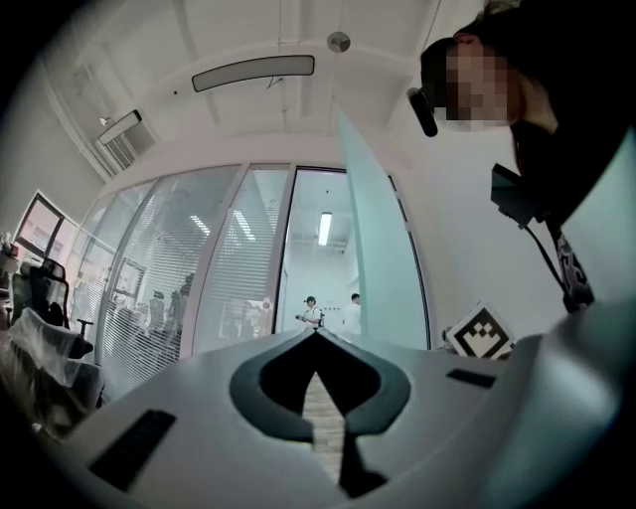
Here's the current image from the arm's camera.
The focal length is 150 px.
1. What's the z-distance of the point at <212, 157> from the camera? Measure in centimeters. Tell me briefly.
Its depth is about 125.3 cm.
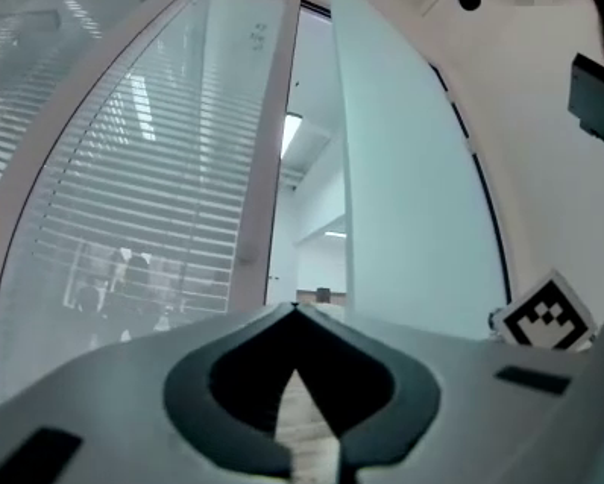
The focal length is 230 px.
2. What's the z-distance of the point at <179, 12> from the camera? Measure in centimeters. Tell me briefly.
Its depth is about 42.1 cm.
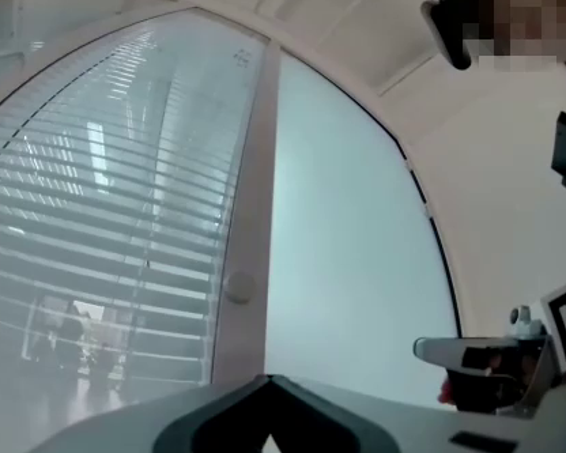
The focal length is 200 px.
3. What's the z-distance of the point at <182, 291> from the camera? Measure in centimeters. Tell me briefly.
Its depth is about 17.1 cm.
